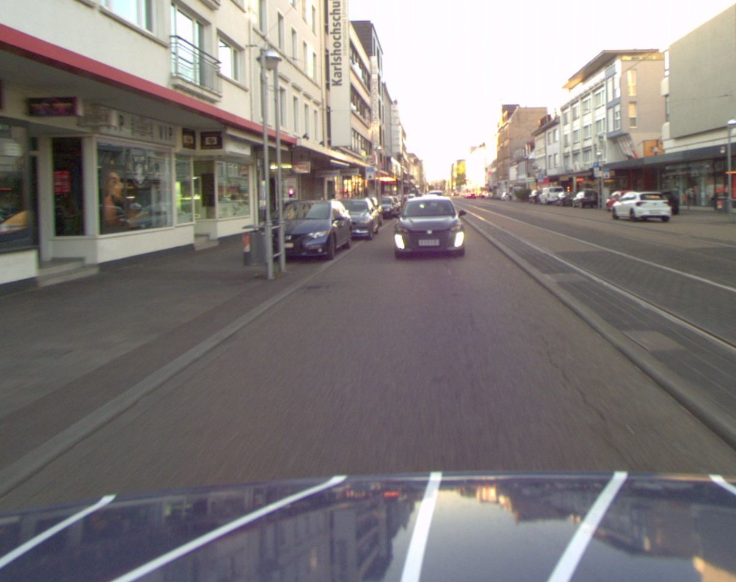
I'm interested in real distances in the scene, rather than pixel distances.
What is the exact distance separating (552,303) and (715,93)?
28971 millimetres

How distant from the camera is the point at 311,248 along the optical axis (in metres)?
12.7

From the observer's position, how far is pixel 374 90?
57311mm

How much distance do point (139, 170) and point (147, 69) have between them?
2553 millimetres

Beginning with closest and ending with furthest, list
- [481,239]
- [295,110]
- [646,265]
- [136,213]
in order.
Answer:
[646,265]
[136,213]
[481,239]
[295,110]

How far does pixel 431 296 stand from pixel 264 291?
3018 mm

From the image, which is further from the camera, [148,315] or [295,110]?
[295,110]

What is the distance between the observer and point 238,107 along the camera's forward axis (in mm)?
18668

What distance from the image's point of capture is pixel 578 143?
59.3 metres

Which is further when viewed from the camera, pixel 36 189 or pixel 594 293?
pixel 36 189

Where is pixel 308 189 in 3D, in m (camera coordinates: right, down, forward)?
(-2.90, -5.34, 28.31)

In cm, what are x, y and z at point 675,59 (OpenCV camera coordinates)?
(2058, -1525, 3211)

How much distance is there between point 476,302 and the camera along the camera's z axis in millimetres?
8232

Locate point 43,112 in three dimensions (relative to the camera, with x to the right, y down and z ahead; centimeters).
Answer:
(-513, -292, 915)

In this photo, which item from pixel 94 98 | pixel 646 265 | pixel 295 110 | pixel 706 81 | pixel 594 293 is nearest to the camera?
pixel 594 293

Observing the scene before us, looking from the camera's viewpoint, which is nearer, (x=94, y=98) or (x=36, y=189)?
(x=94, y=98)

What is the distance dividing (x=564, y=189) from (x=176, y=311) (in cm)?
5432

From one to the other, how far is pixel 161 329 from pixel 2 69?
4005mm

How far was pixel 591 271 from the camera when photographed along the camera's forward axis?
10081 mm

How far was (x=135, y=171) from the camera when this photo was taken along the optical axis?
46.7 feet

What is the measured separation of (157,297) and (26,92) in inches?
151

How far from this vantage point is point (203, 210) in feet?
57.1

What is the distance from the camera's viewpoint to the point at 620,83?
141 feet
